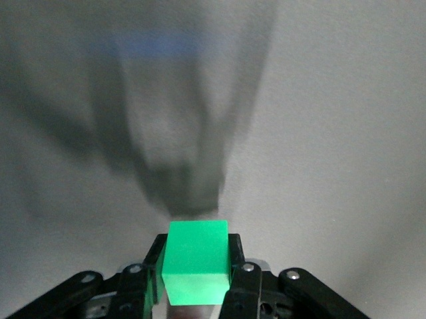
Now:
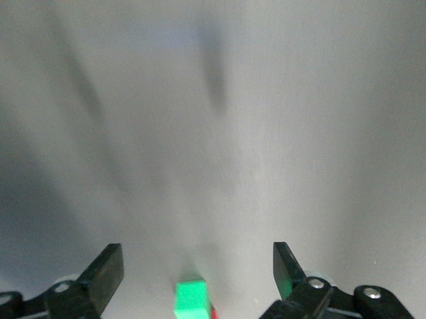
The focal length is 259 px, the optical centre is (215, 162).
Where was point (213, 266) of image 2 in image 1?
[230, 212]
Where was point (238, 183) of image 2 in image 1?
[344, 44]
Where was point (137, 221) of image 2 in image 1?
[125, 89]
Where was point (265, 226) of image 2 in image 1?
[339, 150]
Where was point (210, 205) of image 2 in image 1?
[277, 82]
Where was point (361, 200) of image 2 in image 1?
out of view
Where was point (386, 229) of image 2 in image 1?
out of view
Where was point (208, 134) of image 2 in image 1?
out of view
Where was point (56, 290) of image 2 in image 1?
on the gripper
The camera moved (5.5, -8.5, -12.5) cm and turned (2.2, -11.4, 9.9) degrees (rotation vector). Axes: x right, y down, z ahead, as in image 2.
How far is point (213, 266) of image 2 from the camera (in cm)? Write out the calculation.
Match in image 1: (230, 212)
Lens distortion: small
Without the rotation = (230, 212) rotated by (-2.2, 11.4, -9.9) degrees = (293, 216)
Disparity in x = 293 - 213 = 80 px
Pixels from centre = 293 - 215 = 78 px
Depth = (focal length * move right - pixels from centre * move ahead) / disparity = (259 * 5.5 - 78 * (-12.5)) / 80 = (1424.5 - (-975)) / 80 = 2399.5 / 80 = 30.0 cm
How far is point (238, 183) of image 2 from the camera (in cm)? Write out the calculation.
Match in image 1: (344, 44)
Lens distortion: small
Without the rotation = (344, 44) rotated by (-2.2, 11.4, -9.9) degrees = (387, 15)
Disparity in y = 15 - 183 = -168 px
Pixels from centre = 15 - 162 = -147 px
Depth = (focal length * move down - pixels from centre * move ahead) / disparity = (259 * (-8.5) - (-147) * (-12.5)) / (-168) = (-2201.5 - 1837.5) / (-168) = -4039 / (-168) = 24.0 cm
